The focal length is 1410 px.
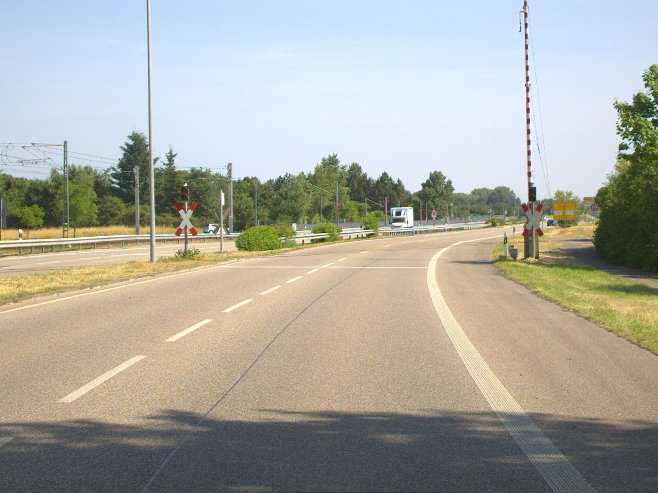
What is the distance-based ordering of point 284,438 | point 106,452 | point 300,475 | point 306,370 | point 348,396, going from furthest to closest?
point 306,370 → point 348,396 → point 284,438 → point 106,452 → point 300,475

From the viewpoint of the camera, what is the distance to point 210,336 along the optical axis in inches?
714

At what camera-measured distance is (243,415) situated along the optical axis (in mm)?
10916

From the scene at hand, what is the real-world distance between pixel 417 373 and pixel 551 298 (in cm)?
1382

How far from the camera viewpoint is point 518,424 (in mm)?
10557

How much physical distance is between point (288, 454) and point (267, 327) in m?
10.7

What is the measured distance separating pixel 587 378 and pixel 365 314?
368 inches

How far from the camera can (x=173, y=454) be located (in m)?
9.14

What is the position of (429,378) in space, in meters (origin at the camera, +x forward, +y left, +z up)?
(13.59, -0.97, -1.26)

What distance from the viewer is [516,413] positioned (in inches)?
438

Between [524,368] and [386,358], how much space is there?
167 cm

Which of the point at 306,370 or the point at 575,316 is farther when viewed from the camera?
the point at 575,316

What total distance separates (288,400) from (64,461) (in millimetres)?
3281

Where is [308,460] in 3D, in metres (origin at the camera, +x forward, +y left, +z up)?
(8.98, 0.13, -1.36)

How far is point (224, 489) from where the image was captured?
26.2 ft

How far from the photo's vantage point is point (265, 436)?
985 centimetres

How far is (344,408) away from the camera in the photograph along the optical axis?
11379 mm

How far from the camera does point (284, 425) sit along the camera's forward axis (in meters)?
10.4

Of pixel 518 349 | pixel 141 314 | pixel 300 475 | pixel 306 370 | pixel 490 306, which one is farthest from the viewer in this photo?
pixel 490 306

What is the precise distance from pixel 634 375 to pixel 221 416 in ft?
16.3

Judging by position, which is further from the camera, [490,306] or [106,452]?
[490,306]

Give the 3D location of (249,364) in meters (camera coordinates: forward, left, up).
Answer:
(14.75, 0.83, -1.23)

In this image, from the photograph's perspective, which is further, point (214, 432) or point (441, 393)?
point (441, 393)
